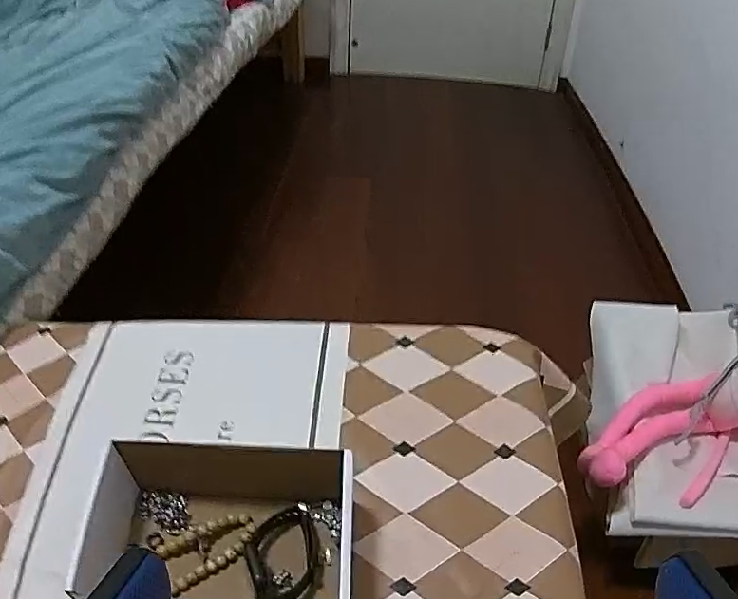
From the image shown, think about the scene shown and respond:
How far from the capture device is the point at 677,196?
124.5 cm

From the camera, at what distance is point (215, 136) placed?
1.866m

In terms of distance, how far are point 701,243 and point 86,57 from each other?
1.251 m

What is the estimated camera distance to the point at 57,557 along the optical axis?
37.5 centimetres

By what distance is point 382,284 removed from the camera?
1318 mm

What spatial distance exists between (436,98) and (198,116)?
49.54 inches

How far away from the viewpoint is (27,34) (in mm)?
1260

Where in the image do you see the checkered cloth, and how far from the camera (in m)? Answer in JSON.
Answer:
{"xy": [463, 501], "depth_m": 0.426}

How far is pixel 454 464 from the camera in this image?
451mm

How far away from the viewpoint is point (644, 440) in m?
0.727

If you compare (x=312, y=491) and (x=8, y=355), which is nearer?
(x=312, y=491)

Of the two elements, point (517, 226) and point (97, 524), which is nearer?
point (97, 524)

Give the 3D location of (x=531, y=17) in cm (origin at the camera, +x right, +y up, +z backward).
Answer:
(61.0, 113.9, -207.1)

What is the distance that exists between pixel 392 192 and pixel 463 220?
222mm

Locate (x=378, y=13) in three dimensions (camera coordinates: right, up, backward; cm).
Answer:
(1.9, 113.6, -212.2)

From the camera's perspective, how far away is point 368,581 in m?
0.376

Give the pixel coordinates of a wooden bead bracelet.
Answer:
(212, 553)

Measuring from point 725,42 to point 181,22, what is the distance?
110.7cm

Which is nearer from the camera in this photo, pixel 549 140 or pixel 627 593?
pixel 627 593

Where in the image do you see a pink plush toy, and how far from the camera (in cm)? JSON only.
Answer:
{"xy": [721, 396], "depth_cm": 74.8}

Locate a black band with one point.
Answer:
(289, 568)

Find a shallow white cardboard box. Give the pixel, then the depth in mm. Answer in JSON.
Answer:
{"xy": [96, 532], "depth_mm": 342}
